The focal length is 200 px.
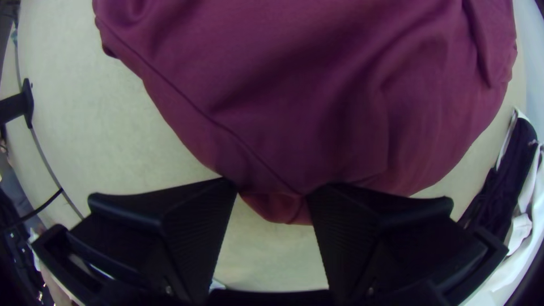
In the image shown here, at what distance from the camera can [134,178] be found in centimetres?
11.1

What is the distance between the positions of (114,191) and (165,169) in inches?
2.62

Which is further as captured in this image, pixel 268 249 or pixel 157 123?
pixel 268 249

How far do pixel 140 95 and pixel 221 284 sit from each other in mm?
197

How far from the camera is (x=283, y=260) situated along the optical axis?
0.468 ft

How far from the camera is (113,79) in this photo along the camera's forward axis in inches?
3.53

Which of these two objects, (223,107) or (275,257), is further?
(275,257)

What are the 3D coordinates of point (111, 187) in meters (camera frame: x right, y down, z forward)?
(-0.131, 0.047, 0.113)

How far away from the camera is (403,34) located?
7.2 cm

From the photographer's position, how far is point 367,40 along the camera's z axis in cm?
7.4

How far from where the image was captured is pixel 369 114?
0.083 meters

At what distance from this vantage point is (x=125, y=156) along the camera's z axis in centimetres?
10.6

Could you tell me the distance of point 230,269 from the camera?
145mm

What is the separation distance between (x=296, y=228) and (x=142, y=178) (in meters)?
0.117

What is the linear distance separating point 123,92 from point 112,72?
17 mm

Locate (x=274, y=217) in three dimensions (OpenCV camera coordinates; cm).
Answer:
(0.1, 5.3, 11.0)

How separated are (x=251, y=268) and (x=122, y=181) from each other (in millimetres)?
134

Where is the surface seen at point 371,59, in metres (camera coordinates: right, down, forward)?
(0.045, -0.032, 0.077)

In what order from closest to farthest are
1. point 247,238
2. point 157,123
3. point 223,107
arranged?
1. point 223,107
2. point 157,123
3. point 247,238

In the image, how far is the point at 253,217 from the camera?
0.124 meters

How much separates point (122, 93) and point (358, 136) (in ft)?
0.448

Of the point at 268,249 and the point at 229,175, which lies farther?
the point at 268,249

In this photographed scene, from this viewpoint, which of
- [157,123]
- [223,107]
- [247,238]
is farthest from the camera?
[247,238]
